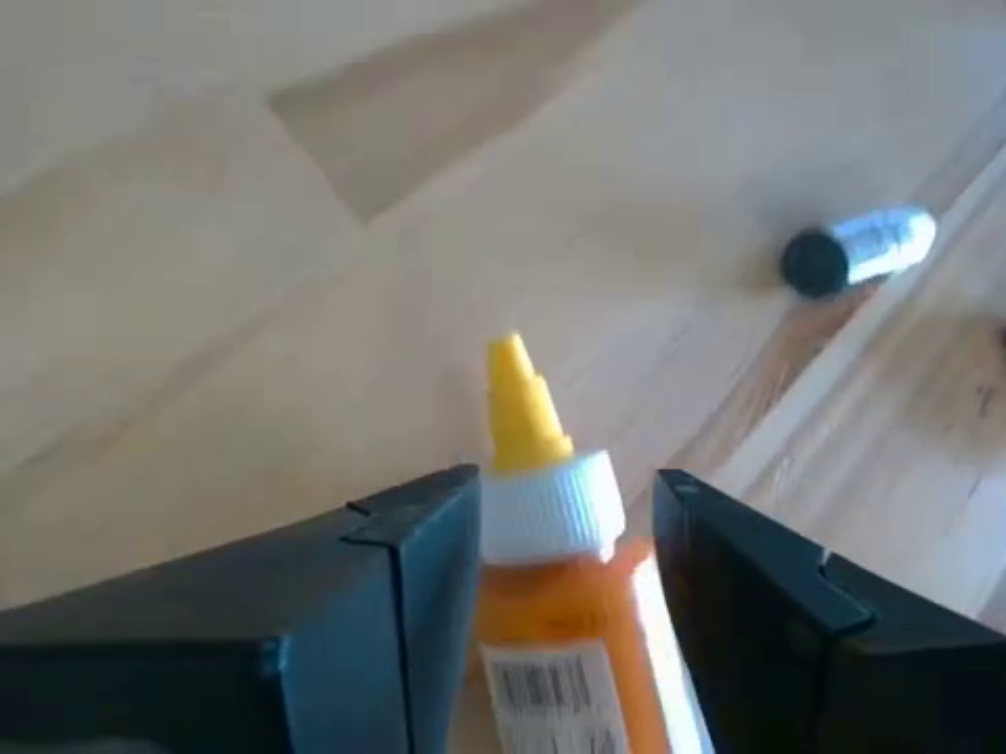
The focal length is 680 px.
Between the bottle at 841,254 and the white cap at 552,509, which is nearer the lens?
The white cap
